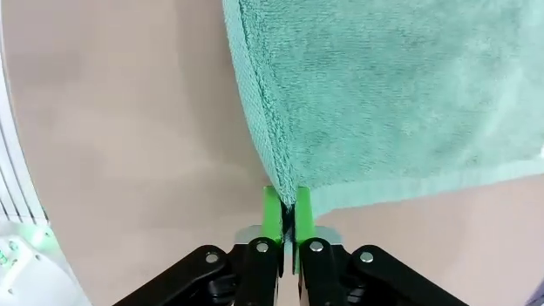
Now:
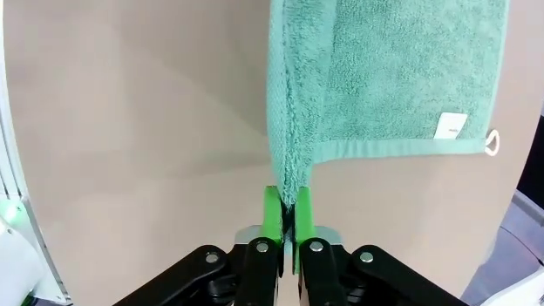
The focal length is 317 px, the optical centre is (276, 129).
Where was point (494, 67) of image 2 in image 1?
out of view
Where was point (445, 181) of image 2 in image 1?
[537, 201]
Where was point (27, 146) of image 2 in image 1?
[48, 188]
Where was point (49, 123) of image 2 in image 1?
[73, 160]
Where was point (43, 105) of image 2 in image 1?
[63, 137]
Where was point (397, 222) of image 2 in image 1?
[487, 248]
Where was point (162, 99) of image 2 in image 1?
[233, 128]
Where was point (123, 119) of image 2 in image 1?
[177, 155]
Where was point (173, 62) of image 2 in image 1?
hidden
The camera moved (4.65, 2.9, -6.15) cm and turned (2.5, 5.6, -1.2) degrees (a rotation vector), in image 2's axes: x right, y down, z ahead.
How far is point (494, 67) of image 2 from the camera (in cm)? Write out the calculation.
Match in image 1: out of view, so can't triangulate
Depth ≈ 27.5 cm
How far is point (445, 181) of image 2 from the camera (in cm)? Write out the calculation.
Match in image 1: (537, 201)
Lens distortion: too large to triangulate
Depth ≈ 31.5 cm
